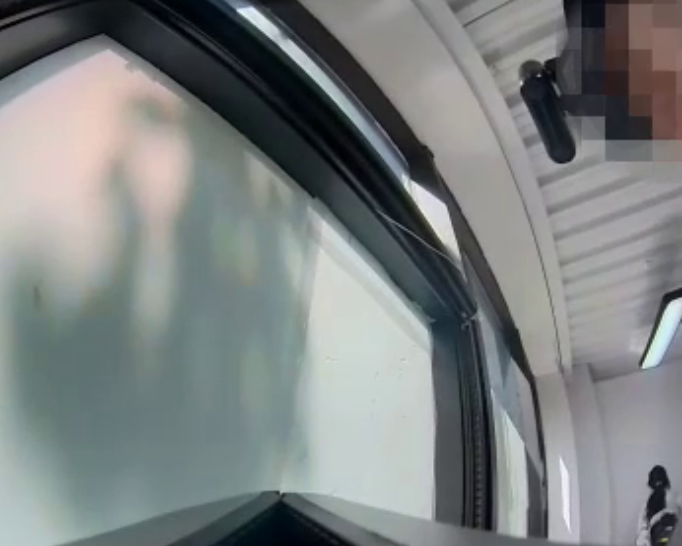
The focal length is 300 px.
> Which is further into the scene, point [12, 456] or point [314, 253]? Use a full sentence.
Depth comparison of point [12, 456] and point [314, 253]: the farther is point [314, 253].
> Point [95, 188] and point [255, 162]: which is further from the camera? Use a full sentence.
Given point [95, 188] and point [255, 162], the farther one from the lens is point [255, 162].
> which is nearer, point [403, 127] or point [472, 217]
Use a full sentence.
Of point [472, 217] and point [403, 127], the one nearer the lens is point [403, 127].
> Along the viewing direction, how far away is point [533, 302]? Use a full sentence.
Seen from the camera, point [533, 302] lies at a depth of 80.9 inches.
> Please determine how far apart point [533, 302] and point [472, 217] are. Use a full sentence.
Measured point to point, point [533, 302] and point [472, 217] are 37.5 inches apart.
